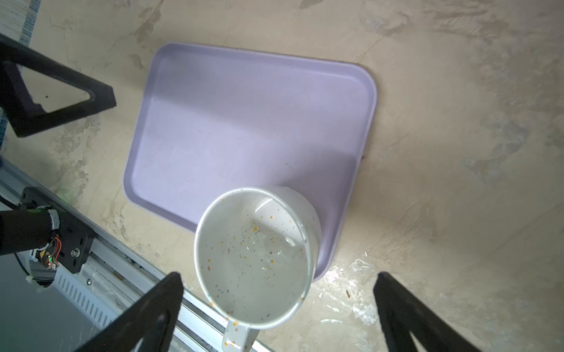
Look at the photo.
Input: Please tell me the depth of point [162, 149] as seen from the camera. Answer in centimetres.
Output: 29cm
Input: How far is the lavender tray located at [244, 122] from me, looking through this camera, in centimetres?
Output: 25cm
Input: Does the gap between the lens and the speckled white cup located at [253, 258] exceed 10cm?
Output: yes
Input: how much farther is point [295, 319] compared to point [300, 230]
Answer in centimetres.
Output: 10cm
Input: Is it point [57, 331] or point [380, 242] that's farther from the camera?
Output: point [57, 331]
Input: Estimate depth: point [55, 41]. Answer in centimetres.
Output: 39cm
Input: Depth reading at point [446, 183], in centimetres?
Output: 19cm
